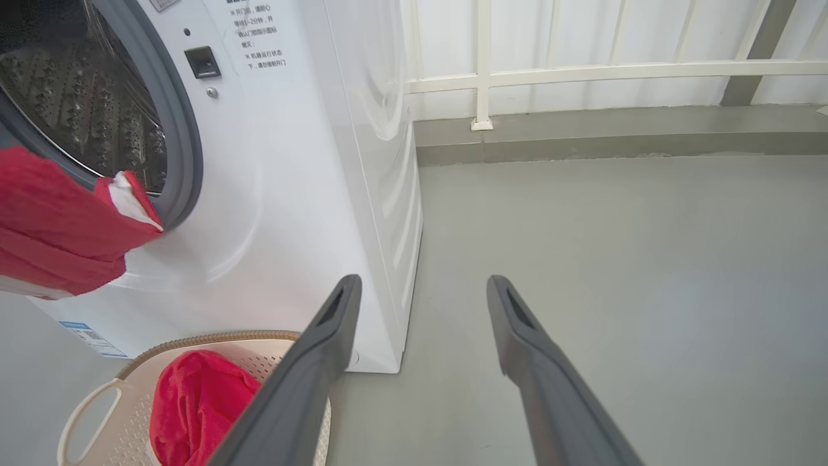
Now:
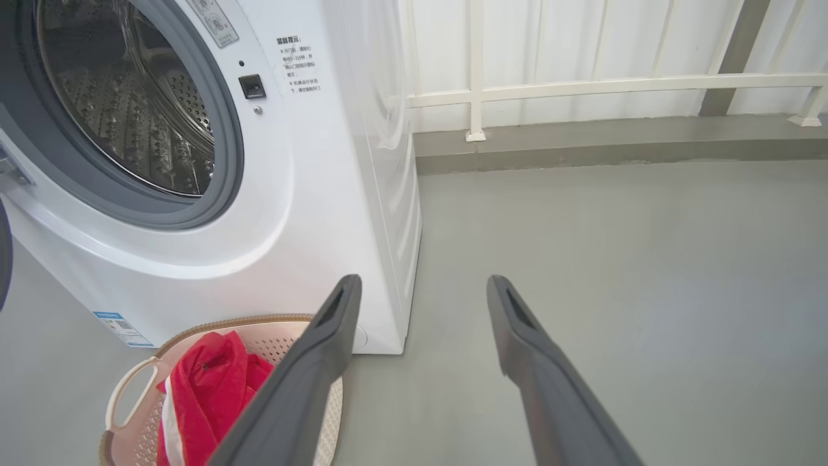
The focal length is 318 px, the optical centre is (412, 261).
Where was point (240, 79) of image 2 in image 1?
[187, 52]
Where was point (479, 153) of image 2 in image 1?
[486, 143]
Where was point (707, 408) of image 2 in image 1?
[741, 440]
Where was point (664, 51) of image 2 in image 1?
[687, 33]
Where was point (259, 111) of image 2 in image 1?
[213, 94]
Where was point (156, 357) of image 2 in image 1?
[120, 379]
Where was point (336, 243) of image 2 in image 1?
[317, 254]
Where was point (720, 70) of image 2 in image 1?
[749, 55]
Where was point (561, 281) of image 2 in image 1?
[575, 287]
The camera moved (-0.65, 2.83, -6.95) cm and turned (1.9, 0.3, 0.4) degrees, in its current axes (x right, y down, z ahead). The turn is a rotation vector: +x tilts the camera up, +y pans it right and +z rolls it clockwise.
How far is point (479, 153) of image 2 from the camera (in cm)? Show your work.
Match in image 1: (486, 143)
Lens distortion: small
With the camera's turn undone = (486, 143) rotated by (-1.9, -0.3, -0.4) degrees = (483, 154)
Shift in x = 483 - 479 = 4 px, too small to triangulate
Depth ≈ 116.2 cm
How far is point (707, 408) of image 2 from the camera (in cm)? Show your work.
Match in image 1: (741, 440)
Lens distortion: too large to triangulate
Depth ≈ 47.6 cm
